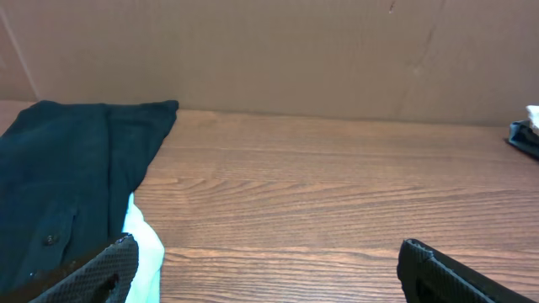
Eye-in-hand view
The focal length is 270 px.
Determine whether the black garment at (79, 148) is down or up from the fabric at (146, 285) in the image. up
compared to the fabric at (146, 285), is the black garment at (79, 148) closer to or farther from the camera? farther
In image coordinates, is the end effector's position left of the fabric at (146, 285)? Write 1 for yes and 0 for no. 0
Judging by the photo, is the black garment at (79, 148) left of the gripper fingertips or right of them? left
